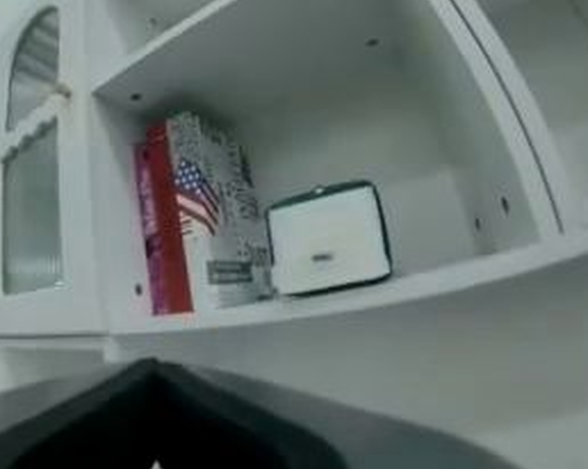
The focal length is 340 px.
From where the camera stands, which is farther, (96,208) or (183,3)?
(183,3)

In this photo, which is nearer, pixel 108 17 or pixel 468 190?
pixel 468 190

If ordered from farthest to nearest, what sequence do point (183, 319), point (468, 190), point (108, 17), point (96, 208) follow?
point (108, 17)
point (468, 190)
point (96, 208)
point (183, 319)

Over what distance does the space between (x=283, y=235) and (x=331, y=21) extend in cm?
29.1

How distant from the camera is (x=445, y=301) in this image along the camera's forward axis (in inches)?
18.54

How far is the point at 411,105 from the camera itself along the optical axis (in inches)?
19.20

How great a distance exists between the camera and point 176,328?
30.8 cm

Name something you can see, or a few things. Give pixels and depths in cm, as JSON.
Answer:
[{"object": "tissue pack", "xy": [329, 240], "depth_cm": 26.9}]

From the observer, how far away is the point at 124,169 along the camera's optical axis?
0.414 metres

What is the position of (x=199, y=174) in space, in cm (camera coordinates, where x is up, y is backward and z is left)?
(7.3, -40.4, 11.2)

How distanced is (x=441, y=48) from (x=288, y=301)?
10.17 inches

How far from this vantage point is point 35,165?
399mm

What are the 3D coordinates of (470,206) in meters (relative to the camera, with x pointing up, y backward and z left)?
(0.030, -0.423, -0.212)

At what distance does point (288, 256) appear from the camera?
0.275 m

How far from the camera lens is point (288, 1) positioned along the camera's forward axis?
34.1 centimetres

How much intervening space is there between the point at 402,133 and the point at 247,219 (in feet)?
0.821

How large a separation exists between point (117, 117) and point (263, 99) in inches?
8.98

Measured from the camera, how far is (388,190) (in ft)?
1.616
